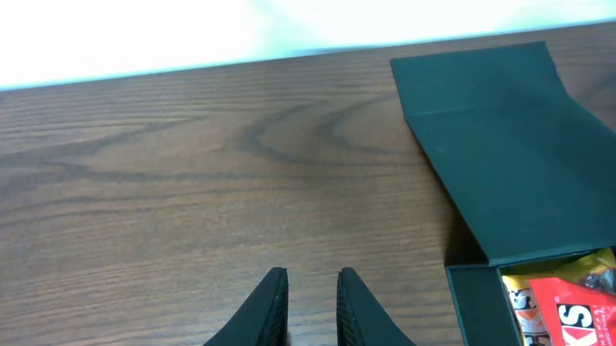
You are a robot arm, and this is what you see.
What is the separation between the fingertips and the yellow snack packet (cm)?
Right now, the yellow snack packet is 31.5 cm from the gripper tips.
